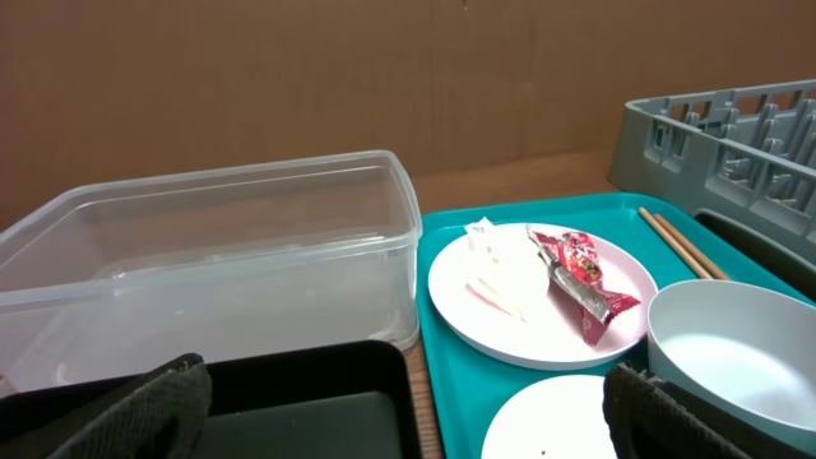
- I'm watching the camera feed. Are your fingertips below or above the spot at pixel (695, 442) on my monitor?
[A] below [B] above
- [B]
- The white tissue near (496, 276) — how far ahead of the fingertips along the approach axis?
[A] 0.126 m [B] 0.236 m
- [B]
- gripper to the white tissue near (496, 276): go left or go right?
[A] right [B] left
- [A]
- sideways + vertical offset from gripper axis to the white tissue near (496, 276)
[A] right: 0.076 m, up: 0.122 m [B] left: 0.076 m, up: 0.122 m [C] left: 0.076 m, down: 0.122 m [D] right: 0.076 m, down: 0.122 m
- [D]
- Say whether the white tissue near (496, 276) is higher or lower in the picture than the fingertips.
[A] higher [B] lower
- [A]
